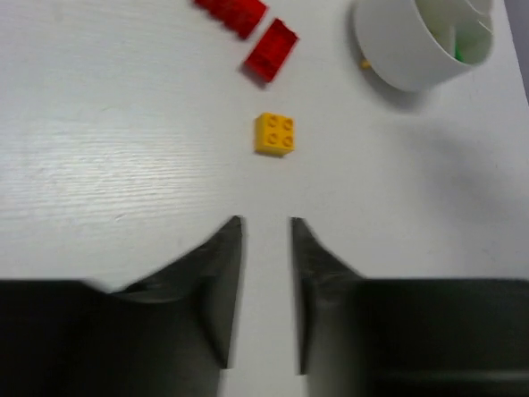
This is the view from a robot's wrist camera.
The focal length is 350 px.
What distance is the small red lego at (x=274, y=46) from the camera at? No need to be exact. Say it as you would aloud. Three hundred thirty-three millimetres
Estimate how much forward motion is left before the fingertips draw even with the yellow-orange lego at (x=274, y=129). No need to be exact. Say it as you would aloud. One hundred fifty-eight millimetres
